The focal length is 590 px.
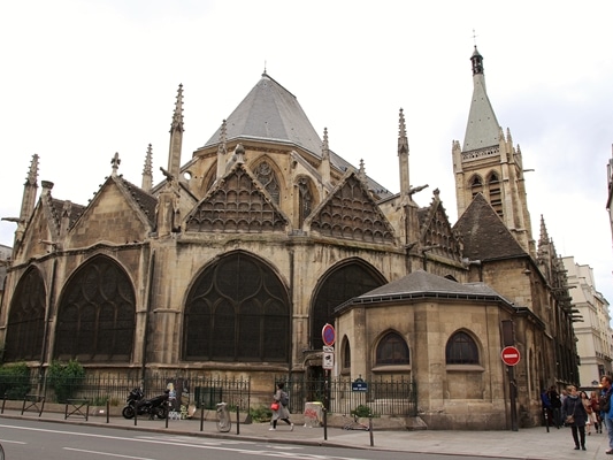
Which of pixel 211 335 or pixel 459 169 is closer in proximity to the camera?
pixel 211 335

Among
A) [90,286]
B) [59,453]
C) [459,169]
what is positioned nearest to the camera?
[59,453]

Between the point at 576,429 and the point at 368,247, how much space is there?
1252 cm

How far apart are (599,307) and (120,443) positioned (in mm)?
73169

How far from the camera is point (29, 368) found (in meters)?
23.0

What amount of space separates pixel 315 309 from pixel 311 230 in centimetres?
303

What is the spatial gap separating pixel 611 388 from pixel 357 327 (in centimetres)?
730

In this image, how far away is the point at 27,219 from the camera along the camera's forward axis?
27392 mm

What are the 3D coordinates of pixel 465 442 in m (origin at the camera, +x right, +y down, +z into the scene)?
(3.29, 4.40, 12.27)

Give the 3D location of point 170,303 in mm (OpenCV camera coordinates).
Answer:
(-4870, 2620, 21014)

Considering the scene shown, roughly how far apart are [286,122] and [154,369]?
62.0 feet

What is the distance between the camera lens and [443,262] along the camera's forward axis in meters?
25.6

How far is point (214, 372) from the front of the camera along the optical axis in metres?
20.5

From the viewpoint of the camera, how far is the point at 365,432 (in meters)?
13.9

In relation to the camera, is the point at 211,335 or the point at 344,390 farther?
the point at 211,335

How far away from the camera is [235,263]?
71.9 ft

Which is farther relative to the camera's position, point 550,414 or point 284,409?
point 550,414

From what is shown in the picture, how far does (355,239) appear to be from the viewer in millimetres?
23561

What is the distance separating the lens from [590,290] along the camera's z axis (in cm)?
6762

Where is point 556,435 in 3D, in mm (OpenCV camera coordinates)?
(6308, 5191, 15008)

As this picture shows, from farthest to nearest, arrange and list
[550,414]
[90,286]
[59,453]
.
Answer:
[90,286] > [550,414] > [59,453]

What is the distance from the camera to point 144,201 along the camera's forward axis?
24506 mm

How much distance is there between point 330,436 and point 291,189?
59.4 ft
